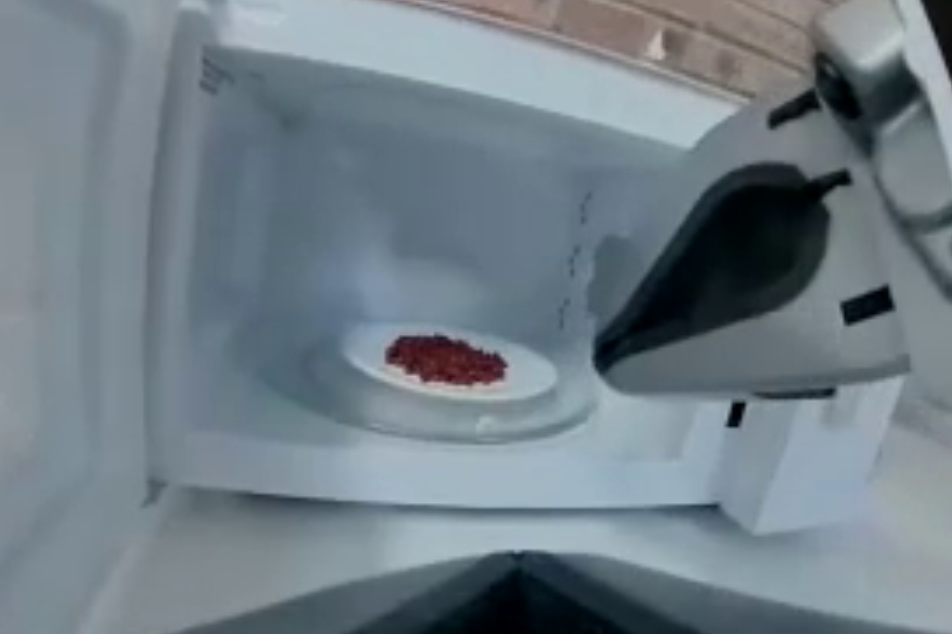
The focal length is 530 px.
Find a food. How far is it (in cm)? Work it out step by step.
Position in the image: (435, 359)
Opposite edges: (386, 354), (504, 365)
Apparent size = √((504 - 386)² + (365 - 354)²) = 119 px
Physical size ≈ 8.4 cm
Distance = focal length · physical size / apparent size = 530 · 8.4 / 119 = 37.4 cm
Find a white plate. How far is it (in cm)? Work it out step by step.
Position in the image: (365, 345)
Opposite edges: (339, 349), (558, 377)
Apparent size = √((558 - 339)² + (377 - 349)²) = 221 px
Physical size ≈ 15.4 cm
Distance = focal length · physical size / apparent size = 530 · 15.4 / 221 = 36.9 cm
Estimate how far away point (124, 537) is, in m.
0.18
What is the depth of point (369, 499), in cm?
25.7
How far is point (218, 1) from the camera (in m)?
0.18
